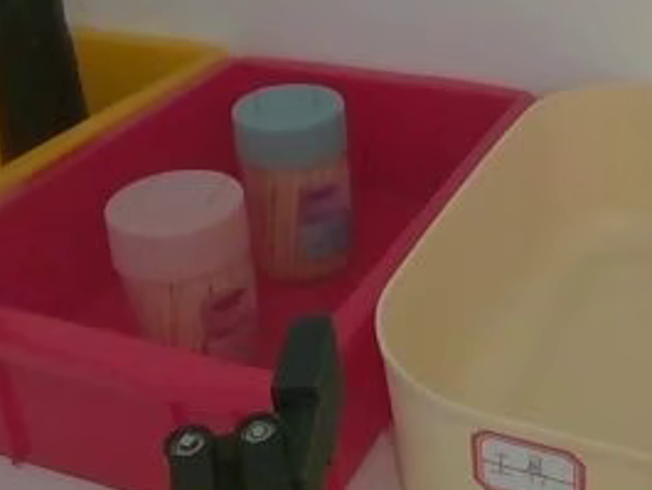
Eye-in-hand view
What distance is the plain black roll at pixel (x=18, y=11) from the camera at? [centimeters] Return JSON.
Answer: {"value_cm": 49.9}
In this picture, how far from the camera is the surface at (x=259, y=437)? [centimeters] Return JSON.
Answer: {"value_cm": 15.6}
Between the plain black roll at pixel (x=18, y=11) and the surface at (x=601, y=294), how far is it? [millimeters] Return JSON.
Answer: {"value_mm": 315}
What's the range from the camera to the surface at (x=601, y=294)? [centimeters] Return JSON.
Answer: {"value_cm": 43.2}
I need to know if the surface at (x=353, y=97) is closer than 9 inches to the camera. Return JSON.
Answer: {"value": false}
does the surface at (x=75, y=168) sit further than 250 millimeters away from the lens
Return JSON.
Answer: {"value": true}
